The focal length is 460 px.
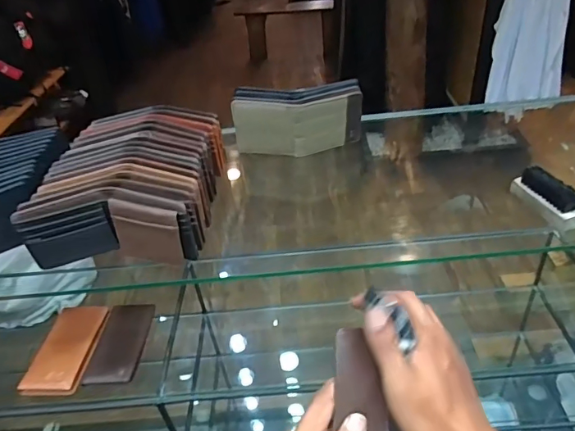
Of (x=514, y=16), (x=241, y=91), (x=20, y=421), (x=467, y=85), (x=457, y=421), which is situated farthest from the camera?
(x=467, y=85)

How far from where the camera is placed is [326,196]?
2478 millimetres

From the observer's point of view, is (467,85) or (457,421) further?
(467,85)

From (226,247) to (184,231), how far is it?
1773mm

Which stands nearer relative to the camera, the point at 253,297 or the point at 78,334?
the point at 78,334

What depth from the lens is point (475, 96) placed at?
250.8cm

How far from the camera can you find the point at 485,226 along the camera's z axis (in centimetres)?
215.8

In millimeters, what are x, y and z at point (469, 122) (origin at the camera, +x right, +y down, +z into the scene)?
(1076, -550, 2695)

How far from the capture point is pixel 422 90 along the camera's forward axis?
98.48 inches

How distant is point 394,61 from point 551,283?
60.41 inches

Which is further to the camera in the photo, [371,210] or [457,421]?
[371,210]

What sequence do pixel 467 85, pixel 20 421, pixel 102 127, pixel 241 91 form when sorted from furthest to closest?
pixel 467 85
pixel 20 421
pixel 241 91
pixel 102 127

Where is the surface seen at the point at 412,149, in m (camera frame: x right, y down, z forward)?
(0.772, -0.409, 2.827)

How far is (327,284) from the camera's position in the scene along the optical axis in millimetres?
2171

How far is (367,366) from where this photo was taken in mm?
372

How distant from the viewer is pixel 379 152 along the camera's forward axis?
2.848 meters

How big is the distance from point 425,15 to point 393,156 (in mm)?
860

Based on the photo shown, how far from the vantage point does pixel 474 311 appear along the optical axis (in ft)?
6.253

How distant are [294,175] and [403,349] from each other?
2.166m

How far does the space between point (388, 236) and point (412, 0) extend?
1.156 meters

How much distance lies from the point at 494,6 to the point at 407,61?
0.486 meters

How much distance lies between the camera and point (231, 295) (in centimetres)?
196.8

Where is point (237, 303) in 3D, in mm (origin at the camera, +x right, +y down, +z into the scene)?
(-215, 380, 1974)
